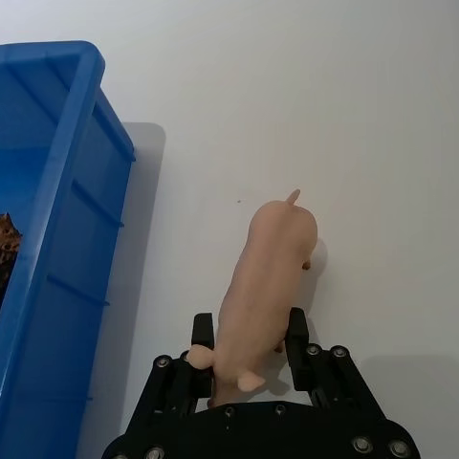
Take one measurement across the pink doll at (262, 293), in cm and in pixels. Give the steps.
Actual span ≈ 9.1 cm
Opposite edges: (211, 401), (303, 208)
Span in the image = √((303 - 211)² + (401 - 208)²) = 214 px
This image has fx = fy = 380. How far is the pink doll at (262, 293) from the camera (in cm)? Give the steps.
Distance = focal length × actual span / span in the image = 380 × 9.1 / 214 = 16.2 cm
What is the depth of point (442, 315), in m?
0.18
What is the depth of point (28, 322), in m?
0.14
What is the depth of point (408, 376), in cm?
17.3
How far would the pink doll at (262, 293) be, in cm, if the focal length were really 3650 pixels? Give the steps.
Distance = focal length × actual span / span in the image = 3650 × 9.1 / 214 = 155.2 cm
